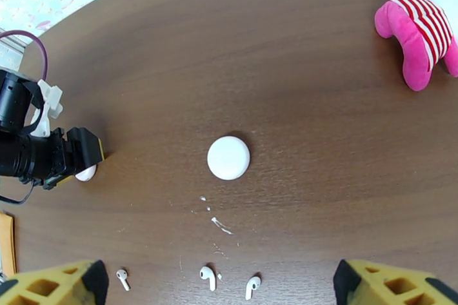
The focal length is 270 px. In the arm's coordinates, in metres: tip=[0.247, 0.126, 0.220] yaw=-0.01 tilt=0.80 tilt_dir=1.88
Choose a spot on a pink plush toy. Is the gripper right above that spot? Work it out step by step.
Pink plush toy: pixel (424, 43)
Spot straight below the gripper: (288, 236)
Gap right in the image ≈ 0.177 m
Gap up in the image ≈ 0.182 m
Image right, in the arm's axes = (cos(yaw), sin(yaw)) = (cos(-0.01), sin(-0.01)) = (1.000, -0.010)
Image up, in the arm's axes = (-sin(yaw), cos(yaw)) = (0.010, 1.000)
Move = gap right × image right + gap up × image up = 0.177 × (1.000, -0.010) + 0.182 × (0.010, 1.000) = (0.179, 0.180) m
Target = tip + move = (0.247, 0.126) + (0.179, 0.180) = (0.426, 0.306) m
Length of the move = √(0.179² + 0.180²) = 0.254 m
Lined up (within 0.02 m)? 0.254 ≥ 0.02, so no
